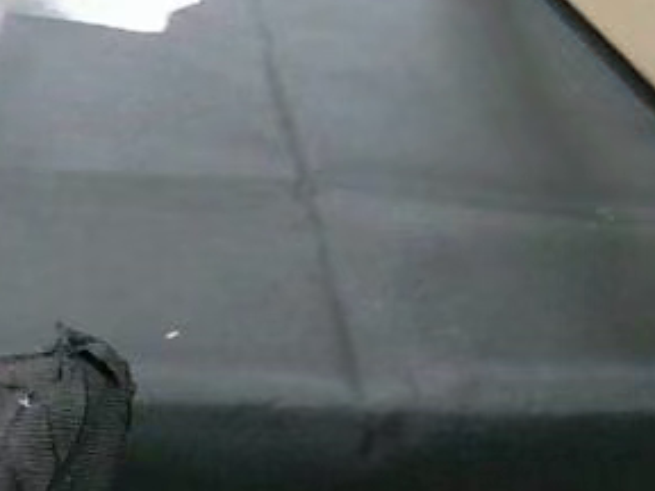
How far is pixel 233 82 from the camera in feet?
0.89

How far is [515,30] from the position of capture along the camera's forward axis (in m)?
0.34

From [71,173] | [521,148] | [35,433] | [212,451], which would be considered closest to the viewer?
[35,433]

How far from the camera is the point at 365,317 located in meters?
0.21

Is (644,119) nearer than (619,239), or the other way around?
(619,239)

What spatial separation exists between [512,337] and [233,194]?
0.08 metres

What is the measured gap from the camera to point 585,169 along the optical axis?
278mm

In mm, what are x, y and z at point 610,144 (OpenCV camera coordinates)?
(90, -32, 294)

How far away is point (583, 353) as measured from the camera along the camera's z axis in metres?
0.21

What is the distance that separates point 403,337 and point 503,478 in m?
0.04

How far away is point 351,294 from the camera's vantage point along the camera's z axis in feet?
0.69

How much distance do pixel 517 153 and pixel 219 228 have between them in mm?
102

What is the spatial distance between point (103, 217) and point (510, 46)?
0.18 m

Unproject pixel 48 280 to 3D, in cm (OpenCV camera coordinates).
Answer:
(-5.8, 0.7, 19.4)

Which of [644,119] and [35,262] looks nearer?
[35,262]

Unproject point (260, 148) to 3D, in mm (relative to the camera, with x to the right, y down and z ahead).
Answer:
(-18, -26, 249)

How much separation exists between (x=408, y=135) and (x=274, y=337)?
98mm

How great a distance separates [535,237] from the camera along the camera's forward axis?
24.5 cm

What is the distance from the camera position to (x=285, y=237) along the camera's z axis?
222mm

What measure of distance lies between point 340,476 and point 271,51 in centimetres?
15.1

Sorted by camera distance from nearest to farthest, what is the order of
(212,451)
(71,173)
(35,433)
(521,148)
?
(35,433) → (212,451) → (71,173) → (521,148)

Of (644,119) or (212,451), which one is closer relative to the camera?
(212,451)

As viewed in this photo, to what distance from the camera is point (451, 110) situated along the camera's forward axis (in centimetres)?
28.8
